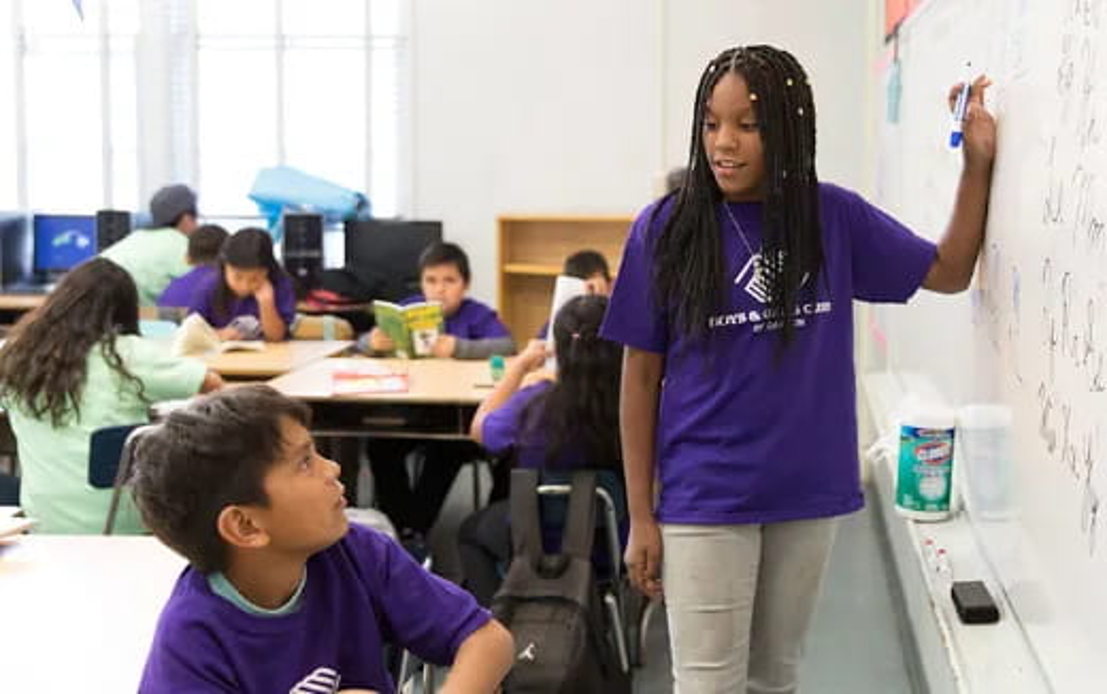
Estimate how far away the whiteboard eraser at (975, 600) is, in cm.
203.5
